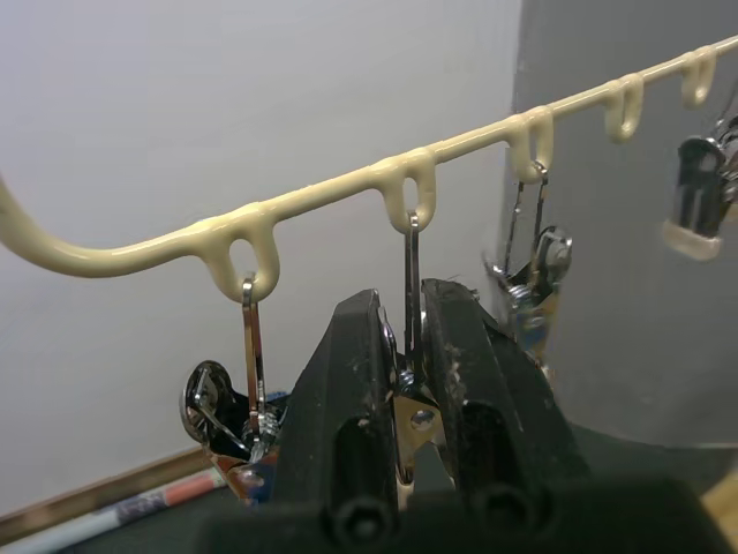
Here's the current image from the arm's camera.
(1) Work out how far point (378, 324) is from the camera's viewpoint.
A) 6.1 cm B) 13.7 cm C) 9.1 cm D) 20.5 cm
Solution: C) 9.1 cm
(2) I need to know which is nearer the camera, point (542, 152) or point (305, 461).
A) point (305, 461) B) point (542, 152)
Solution: A) point (305, 461)
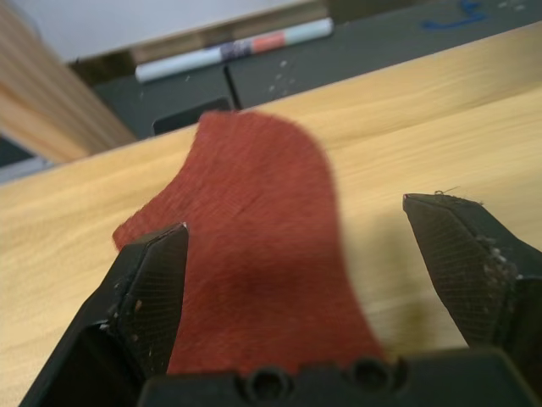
(3) Work out how far point (386, 390) is from the camera's viewpoint.
A) 2.5 cm B) 5.2 cm
Solution: B) 5.2 cm
(4) I need to know which is nearer the camera, point (425, 161) or point (472, 208).
A) point (425, 161) B) point (472, 208)
Solution: B) point (472, 208)
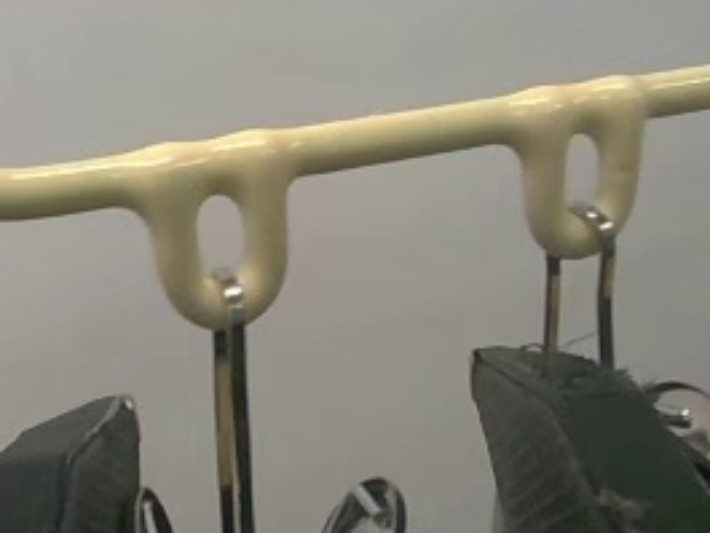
(5) Work out how far point (57, 178) is from the camera's viewpoint.
A) 10.8 cm B) 18.4 cm
Solution: A) 10.8 cm
